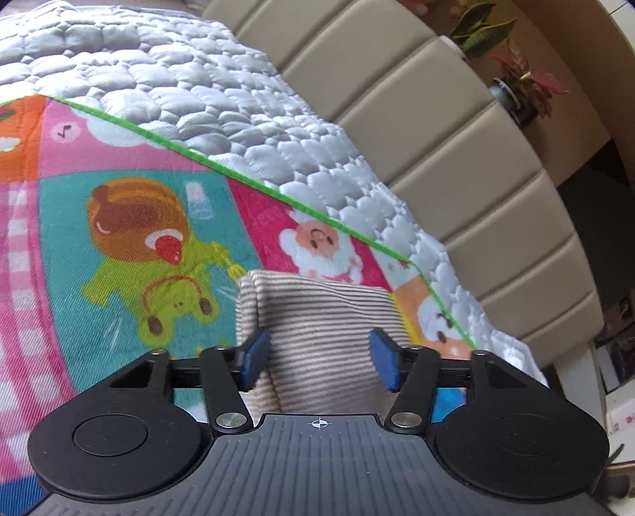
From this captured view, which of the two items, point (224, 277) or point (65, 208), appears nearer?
point (65, 208)

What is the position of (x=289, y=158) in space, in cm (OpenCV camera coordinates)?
(-4.3, -15.5, 42.3)

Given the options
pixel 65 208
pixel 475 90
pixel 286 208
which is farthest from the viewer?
pixel 475 90

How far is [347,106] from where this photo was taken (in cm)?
60.2

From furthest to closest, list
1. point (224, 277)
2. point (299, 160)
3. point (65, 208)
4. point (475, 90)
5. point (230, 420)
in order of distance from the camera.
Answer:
point (475, 90), point (299, 160), point (224, 277), point (65, 208), point (230, 420)

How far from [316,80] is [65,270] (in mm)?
640

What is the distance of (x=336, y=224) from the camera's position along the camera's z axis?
40.2 centimetres

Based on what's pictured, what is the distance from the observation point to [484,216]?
0.598 m

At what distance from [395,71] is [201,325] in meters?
0.618

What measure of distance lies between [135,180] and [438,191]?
593 mm

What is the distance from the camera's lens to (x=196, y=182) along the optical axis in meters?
0.269

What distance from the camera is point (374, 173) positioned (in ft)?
2.131

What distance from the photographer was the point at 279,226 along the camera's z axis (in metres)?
0.324

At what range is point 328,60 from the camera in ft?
1.848

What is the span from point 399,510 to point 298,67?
0.752m

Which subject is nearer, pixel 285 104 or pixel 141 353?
pixel 141 353

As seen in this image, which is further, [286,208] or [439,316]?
[439,316]

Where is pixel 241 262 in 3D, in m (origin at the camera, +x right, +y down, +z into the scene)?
(-0.070, -0.001, 0.265)

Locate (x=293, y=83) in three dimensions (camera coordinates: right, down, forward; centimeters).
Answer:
(-5.9, -42.5, 61.4)

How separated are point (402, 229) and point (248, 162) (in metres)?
0.341

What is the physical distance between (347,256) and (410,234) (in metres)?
0.261

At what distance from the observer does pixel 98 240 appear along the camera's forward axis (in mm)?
173

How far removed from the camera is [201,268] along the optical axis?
23.0cm
